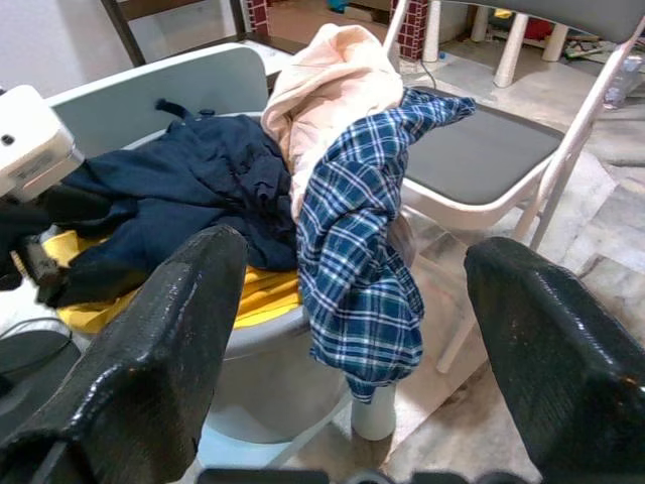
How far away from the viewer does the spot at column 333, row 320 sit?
24.0 cm
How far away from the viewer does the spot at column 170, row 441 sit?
6.5 cm
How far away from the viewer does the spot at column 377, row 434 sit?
76.3 cm
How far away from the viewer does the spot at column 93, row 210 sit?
33.2 cm
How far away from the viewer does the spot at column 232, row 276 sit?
9.4 cm
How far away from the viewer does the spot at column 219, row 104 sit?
57.4 cm
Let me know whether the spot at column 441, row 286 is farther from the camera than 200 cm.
Nope
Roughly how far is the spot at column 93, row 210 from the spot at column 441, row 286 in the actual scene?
89.5 cm
